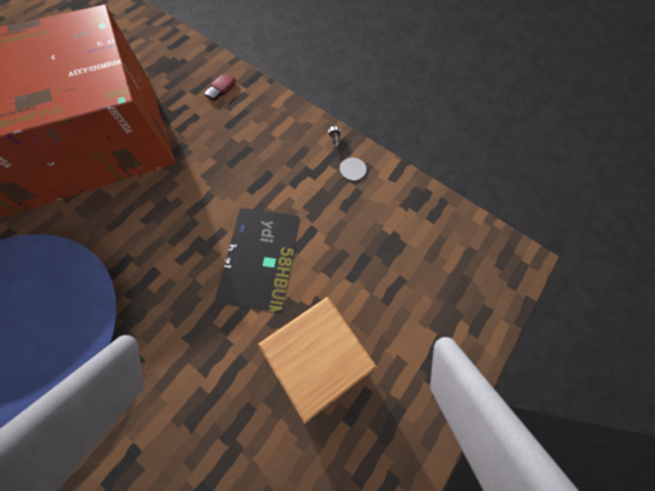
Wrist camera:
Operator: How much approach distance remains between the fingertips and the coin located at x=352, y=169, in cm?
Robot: 21.0
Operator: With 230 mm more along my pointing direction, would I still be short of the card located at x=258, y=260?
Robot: No.
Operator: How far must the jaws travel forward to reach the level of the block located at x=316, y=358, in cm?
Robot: 7.5
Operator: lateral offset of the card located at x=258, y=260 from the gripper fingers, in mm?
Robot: 42 left
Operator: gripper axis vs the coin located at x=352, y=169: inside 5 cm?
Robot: No.
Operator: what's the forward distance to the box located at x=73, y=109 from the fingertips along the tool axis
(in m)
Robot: 0.144
